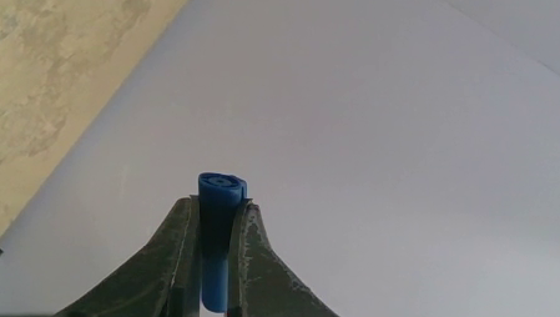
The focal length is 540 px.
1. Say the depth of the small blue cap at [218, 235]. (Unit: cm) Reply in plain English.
Relative to the camera, the small blue cap at [218, 235] sits at a depth of 13.0 centimetres.
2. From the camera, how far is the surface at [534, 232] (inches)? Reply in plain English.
Looking through the camera, the surface at [534, 232] is about 33.3 inches away.
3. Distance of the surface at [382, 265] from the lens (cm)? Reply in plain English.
The surface at [382, 265] lies at roughly 82.8 centimetres from the camera.
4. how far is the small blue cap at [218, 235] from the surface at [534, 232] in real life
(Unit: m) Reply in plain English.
A straight line from the surface at [534, 232] to the small blue cap at [218, 235] would be 0.824 metres long.
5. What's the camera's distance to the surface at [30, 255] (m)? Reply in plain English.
Looking through the camera, the surface at [30, 255] is about 0.802 metres away.
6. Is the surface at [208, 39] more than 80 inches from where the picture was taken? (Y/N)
N
